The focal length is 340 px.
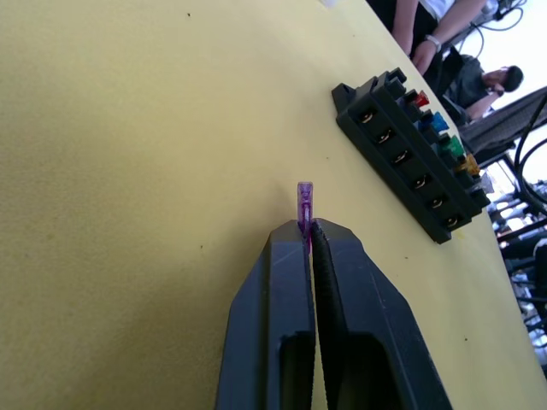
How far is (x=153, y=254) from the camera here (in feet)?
0.248

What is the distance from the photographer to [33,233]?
6.2 centimetres

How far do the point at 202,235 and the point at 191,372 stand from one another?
0.032 m

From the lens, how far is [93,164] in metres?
0.077

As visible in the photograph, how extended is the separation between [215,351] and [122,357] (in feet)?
0.065

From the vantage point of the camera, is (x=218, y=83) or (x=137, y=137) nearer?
(x=137, y=137)

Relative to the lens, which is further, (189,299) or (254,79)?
(254,79)

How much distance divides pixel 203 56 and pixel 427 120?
127 mm

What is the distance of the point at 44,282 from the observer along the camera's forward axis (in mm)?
60

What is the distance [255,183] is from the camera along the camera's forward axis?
0.110 metres

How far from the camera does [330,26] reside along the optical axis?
28.6cm

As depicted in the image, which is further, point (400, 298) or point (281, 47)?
point (281, 47)

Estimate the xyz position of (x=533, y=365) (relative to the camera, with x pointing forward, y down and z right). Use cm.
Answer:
(21.1, 10.3, 16.7)

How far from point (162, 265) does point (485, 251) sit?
11.14 inches

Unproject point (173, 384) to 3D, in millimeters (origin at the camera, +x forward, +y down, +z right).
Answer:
(65, 35, -19)

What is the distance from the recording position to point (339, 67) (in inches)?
9.43

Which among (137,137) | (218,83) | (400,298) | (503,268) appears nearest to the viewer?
(400,298)

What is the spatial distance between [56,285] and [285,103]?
0.400 feet

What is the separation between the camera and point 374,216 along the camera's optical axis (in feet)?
0.526

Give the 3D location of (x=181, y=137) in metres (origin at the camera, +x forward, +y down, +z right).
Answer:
(0.099, -0.020, -0.027)

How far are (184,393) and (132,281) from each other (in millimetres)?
25

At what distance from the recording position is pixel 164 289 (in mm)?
73

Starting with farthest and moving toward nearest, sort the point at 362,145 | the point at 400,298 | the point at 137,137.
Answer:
the point at 362,145 → the point at 137,137 → the point at 400,298
